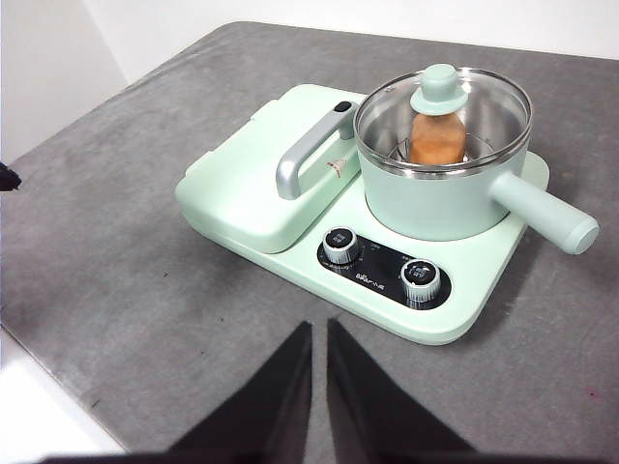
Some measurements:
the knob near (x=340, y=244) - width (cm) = 3.3
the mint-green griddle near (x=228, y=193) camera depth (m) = 0.474
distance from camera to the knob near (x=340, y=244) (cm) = 41.0
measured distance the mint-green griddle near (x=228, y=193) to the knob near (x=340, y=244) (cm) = 14.4
